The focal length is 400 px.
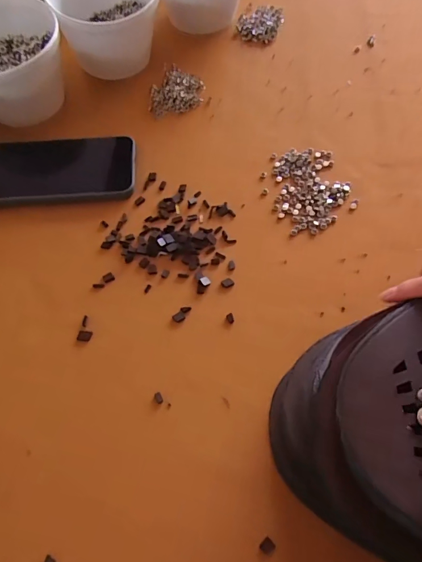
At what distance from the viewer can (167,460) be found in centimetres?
29.2

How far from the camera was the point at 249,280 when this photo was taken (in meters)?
0.358

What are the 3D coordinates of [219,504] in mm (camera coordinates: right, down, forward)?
(6, 158, 281)

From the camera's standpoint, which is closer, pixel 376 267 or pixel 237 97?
pixel 376 267

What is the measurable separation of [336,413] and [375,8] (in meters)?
0.536

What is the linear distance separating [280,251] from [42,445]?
25.8 centimetres

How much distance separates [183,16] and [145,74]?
0.302ft

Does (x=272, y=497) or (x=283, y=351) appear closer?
(x=272, y=497)

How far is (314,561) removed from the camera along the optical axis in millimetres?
269

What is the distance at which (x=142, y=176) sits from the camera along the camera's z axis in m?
0.408

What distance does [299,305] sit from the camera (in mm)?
348

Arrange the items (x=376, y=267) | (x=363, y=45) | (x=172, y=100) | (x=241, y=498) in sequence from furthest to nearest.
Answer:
(x=363, y=45) → (x=172, y=100) → (x=376, y=267) → (x=241, y=498)

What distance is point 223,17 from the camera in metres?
0.495

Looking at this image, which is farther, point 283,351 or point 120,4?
point 120,4

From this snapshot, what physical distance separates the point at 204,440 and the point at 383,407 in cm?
13.2

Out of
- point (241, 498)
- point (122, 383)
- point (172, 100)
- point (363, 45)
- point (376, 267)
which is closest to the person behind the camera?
point (241, 498)

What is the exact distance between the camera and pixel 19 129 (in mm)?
427

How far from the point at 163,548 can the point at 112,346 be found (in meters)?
0.149

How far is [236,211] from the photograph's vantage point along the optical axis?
392mm

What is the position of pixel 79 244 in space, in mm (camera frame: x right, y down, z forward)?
(-129, -36, 381)

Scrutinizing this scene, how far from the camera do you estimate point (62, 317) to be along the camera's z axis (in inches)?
13.58

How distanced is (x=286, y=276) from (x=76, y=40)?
0.341 m

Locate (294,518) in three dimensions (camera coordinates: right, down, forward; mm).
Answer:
(58, 165, 279)
